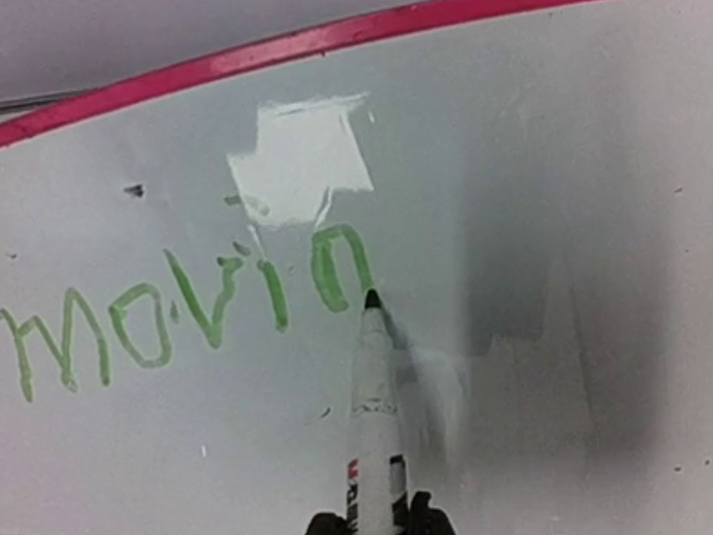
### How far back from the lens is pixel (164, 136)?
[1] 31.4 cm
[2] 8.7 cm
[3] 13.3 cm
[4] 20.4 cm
3

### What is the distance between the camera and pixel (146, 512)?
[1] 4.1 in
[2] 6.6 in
2

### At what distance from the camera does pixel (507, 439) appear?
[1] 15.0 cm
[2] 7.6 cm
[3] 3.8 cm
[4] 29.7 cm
1

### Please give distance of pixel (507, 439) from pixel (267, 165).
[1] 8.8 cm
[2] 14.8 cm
1

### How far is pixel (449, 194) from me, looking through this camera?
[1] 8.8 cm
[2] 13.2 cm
2

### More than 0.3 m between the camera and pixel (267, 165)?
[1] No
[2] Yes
1

